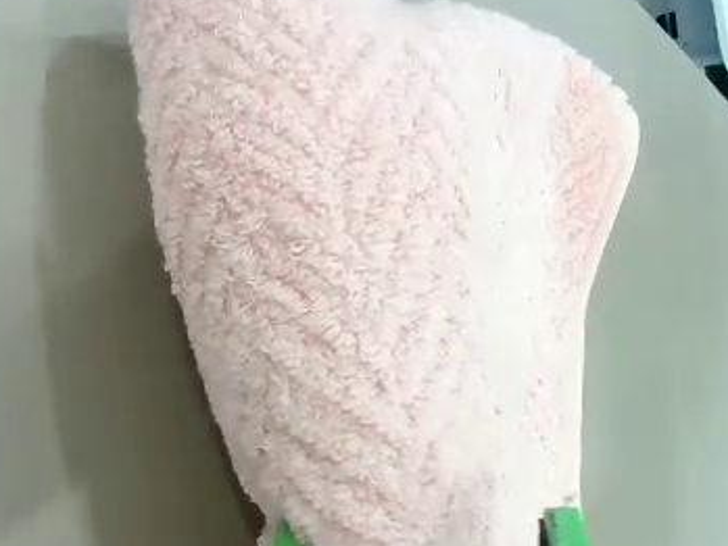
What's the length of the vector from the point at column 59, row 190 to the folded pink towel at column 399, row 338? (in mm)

91 mm.

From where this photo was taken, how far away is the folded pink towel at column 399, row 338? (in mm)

159 mm.

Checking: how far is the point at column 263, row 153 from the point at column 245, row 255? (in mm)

21 mm.

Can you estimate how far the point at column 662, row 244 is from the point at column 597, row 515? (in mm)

241 mm.

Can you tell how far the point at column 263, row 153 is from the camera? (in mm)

153 mm.

